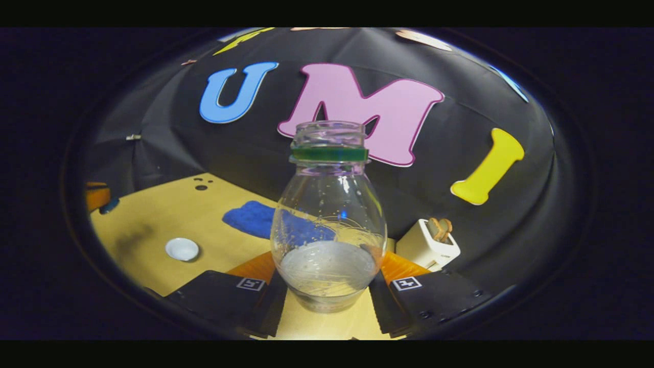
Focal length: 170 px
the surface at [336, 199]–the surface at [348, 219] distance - 1.2 cm
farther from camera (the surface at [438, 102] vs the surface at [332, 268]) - The surface at [438, 102]
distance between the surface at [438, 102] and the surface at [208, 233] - 74.8 cm
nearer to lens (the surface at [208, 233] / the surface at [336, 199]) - The surface at [336, 199]
